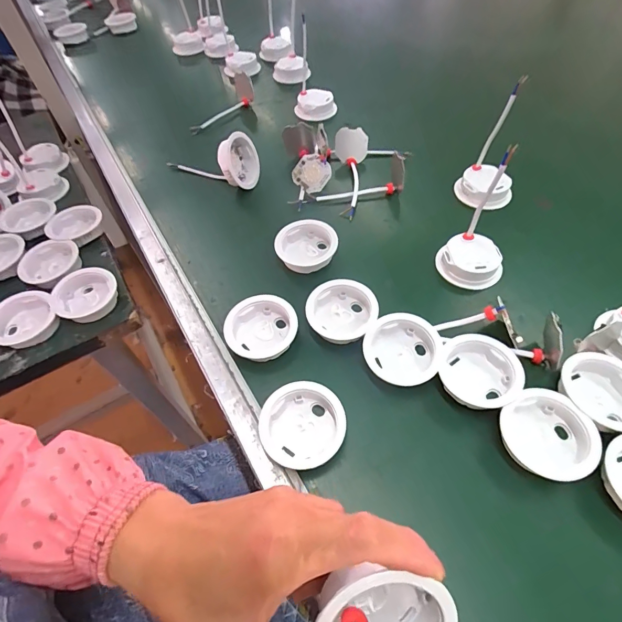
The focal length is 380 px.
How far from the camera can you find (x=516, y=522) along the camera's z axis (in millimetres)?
298

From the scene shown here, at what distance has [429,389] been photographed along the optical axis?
14.05 inches

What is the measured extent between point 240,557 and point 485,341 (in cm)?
28.4

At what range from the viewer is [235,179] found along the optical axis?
0.52 meters

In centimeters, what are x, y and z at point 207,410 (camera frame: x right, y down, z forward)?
(-28.0, 27.1, 102.8)

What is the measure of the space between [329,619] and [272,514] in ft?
0.18

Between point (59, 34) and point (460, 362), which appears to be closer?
point (460, 362)

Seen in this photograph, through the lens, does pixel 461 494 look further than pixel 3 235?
No

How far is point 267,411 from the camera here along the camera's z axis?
1.093 feet

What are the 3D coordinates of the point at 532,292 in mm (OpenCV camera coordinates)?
(313, -26, 535)

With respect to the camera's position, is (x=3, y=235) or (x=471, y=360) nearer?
(x=471, y=360)

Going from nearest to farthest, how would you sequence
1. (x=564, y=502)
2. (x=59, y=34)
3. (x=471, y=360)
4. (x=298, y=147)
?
(x=564, y=502), (x=471, y=360), (x=298, y=147), (x=59, y=34)

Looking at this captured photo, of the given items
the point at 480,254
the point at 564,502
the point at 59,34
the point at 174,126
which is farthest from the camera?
the point at 174,126

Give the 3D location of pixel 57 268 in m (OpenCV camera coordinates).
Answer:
(-0.329, -0.055, 0.492)

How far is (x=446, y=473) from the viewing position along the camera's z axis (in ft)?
1.05

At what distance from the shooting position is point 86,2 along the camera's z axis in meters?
0.91

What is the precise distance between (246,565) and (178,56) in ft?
3.09

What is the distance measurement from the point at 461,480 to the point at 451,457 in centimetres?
1.9

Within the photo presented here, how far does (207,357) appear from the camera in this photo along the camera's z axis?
1.242 ft

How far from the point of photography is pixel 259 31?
0.87 m

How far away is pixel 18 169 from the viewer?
59.2cm

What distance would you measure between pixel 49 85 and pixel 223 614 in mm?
798
